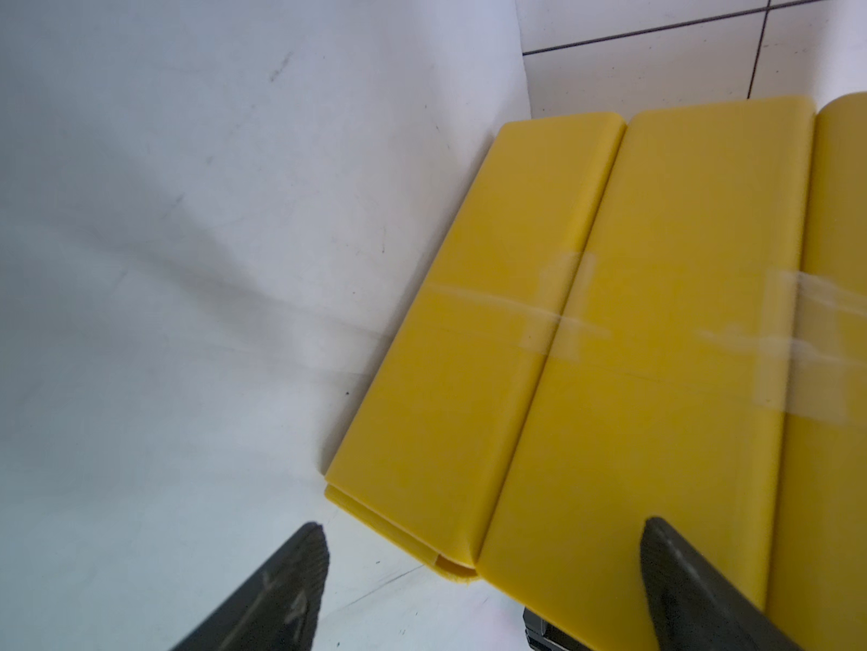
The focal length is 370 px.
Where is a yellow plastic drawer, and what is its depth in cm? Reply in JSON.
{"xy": [419, 466], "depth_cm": 13.7}
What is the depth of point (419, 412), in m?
0.147
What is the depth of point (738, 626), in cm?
6.1
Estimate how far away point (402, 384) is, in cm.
15.6
